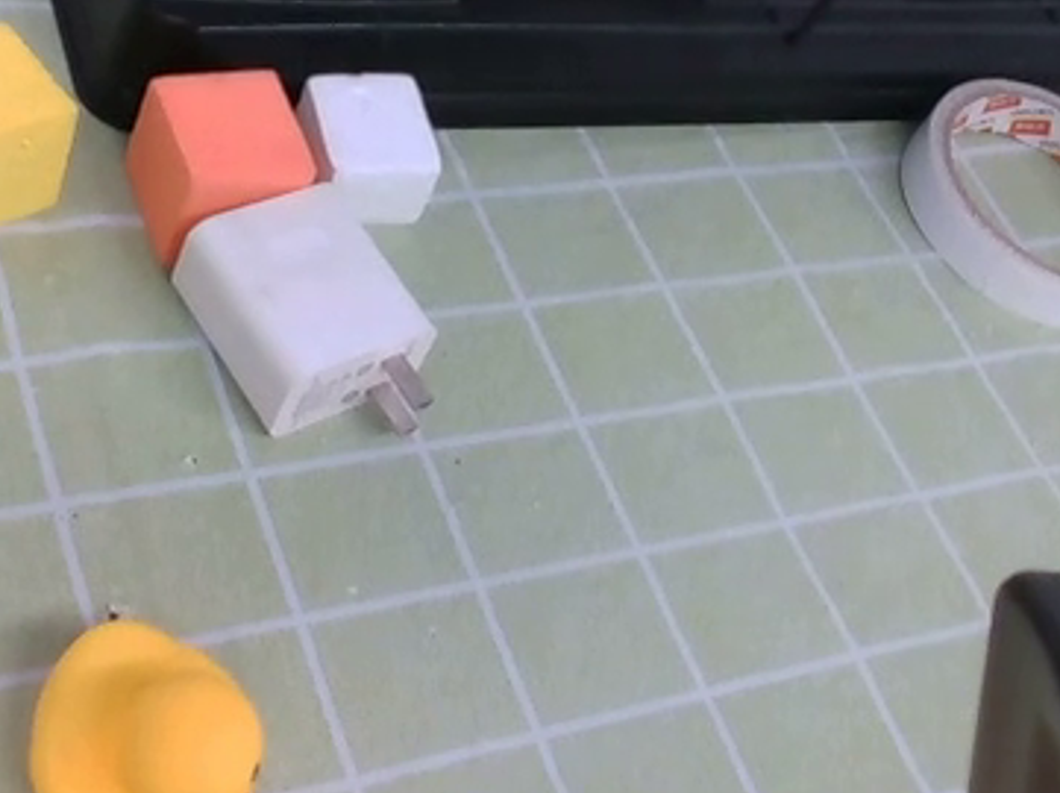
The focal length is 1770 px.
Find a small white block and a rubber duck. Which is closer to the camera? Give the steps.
Small white block: at (368, 127), depth ≈ 48.8 cm
Rubber duck: at (145, 729), depth ≈ 35.2 cm
Compare the depths: 35.2 < 48.8
Answer: rubber duck
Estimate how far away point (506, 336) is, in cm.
49.4
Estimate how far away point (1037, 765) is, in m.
0.100
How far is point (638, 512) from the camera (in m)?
0.468
